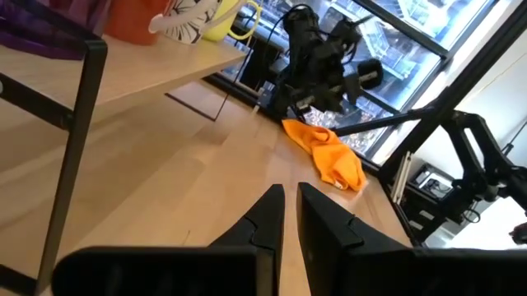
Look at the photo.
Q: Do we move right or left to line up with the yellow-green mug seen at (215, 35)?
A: left
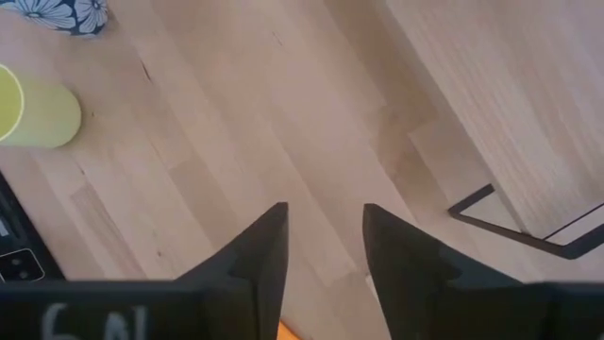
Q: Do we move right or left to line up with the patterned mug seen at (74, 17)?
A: left
